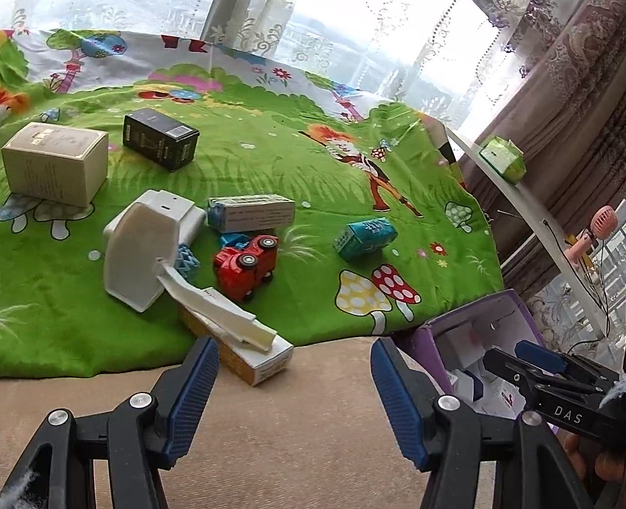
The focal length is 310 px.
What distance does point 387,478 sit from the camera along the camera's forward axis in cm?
11.1

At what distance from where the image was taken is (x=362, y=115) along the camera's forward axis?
64.3 centimetres

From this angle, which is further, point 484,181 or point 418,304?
point 484,181

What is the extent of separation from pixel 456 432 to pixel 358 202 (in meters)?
0.360

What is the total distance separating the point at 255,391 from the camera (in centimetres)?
14.7

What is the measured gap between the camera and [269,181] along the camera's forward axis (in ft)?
1.144

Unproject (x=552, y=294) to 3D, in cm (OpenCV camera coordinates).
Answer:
(141.6, 22.5, 138.4)

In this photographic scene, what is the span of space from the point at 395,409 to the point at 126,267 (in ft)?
0.582

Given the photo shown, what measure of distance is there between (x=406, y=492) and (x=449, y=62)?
981 mm

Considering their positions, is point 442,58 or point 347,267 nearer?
point 347,267

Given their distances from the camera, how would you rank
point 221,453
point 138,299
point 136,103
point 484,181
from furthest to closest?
point 484,181
point 136,103
point 138,299
point 221,453

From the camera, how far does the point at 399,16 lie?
0.591 meters

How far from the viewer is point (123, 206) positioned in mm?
230

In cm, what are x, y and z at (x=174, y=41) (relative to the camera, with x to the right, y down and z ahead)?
(-27.5, -44.2, 46.9)

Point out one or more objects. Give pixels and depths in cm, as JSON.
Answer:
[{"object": "blue-white carton", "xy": [251, 211], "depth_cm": 24.9}, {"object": "cream box", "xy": [56, 163], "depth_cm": 17.1}, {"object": "black box", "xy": [161, 138], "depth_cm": 26.6}, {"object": "green cartoon-print cloth", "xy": [51, 304], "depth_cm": 14.5}, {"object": "red toy truck", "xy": [246, 265], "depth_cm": 20.4}, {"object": "yellow-and-white carton", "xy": [244, 354], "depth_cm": 15.1}]

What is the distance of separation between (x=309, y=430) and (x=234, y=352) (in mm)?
56

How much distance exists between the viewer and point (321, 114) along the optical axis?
60.7 cm

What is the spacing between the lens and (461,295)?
1.212 ft
